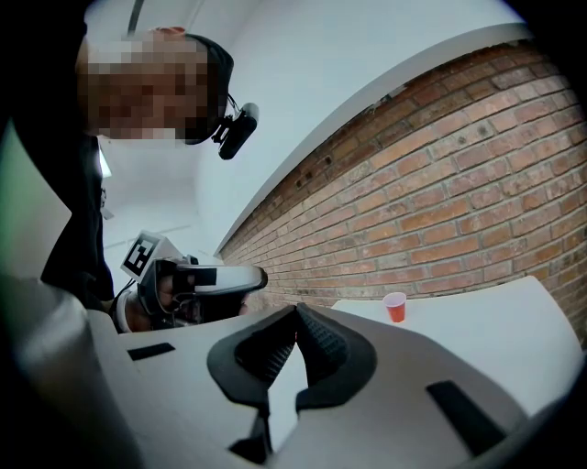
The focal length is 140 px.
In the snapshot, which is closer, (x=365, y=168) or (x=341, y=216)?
(x=365, y=168)

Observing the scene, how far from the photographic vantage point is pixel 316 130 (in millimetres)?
415

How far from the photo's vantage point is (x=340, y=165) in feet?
1.70

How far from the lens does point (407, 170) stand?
1.165 ft

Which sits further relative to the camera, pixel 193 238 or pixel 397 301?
pixel 193 238

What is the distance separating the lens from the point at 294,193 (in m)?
0.73

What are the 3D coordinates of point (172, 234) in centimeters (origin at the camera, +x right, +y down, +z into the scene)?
(-243.2, -0.1, 219.7)

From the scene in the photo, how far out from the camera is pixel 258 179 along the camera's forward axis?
69.4 cm

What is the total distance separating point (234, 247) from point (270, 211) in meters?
1.04

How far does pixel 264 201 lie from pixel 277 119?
0.55 meters

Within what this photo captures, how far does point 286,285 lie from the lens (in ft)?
3.32

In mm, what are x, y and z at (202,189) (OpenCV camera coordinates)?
(-1317, -643, 1668)

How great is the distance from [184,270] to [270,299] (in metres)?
1.32

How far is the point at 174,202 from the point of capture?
7.207 ft

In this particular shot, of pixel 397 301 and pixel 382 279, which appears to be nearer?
pixel 397 301

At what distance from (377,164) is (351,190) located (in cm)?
13.9

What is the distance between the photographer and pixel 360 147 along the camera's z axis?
440mm

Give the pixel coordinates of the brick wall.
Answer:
(441,212)
